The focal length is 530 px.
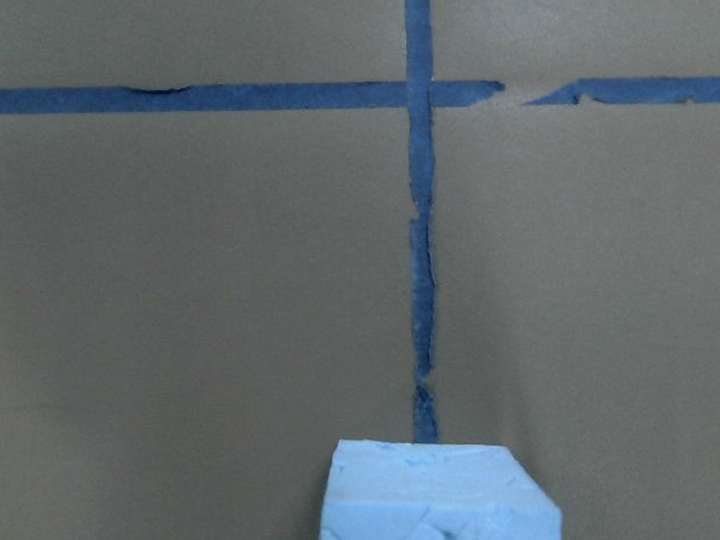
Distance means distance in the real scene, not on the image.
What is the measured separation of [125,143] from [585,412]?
0.199 m

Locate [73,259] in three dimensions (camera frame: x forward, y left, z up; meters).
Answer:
(0.201, 0.107, 0.004)

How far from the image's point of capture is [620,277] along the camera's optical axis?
198mm

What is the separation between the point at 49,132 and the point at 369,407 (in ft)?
0.525

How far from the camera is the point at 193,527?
7.65 inches

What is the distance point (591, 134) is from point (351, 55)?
0.096 meters

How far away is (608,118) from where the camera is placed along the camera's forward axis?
0.201 m

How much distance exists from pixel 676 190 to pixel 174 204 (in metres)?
0.189

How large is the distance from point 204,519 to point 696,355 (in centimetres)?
19.0

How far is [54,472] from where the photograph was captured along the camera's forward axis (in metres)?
0.196

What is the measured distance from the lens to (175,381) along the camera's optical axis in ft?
0.648

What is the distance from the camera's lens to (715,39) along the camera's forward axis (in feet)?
0.664

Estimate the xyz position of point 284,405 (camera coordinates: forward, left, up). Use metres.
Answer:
(0.196, 0.028, -0.050)

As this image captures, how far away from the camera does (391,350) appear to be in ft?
0.647

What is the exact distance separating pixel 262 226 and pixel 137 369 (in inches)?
2.75

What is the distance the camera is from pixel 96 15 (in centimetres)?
20.5

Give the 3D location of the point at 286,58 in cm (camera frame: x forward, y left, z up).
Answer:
(20.4, 2.8, 8.1)

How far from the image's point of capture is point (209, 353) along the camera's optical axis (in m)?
0.198
